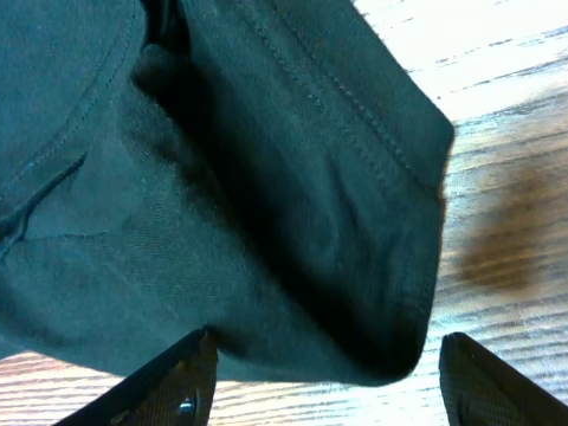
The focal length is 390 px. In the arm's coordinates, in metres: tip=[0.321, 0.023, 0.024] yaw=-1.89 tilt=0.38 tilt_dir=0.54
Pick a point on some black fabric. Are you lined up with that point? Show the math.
Black fabric: pixel (200, 147)
Where the gripper would land: (352, 306)
Gap right in the picture ≈ -0.049 m
Gap up in the picture ≈ 0.049 m
Picture right, in the arm's axes = (cos(yaw), sin(yaw)) = (cos(-1.89), sin(-1.89)) = (-0.314, -0.949)
Picture up, in the arm's axes = (-sin(yaw), cos(yaw)) = (0.949, -0.314)
Move = gap right · picture right + gap up · picture up = -0.049 · (-0.314, -0.949) + 0.049 · (0.949, -0.314) = (0.062, 0.031) m
Goal = tip + move = (0.321, 0.023) + (0.062, 0.031) = (0.383, 0.054) m
Distance to move = √(0.062² + 0.031²) = 0.069 m
Lined up (within 0.02 m)? 0.069 ≥ 0.02, so no
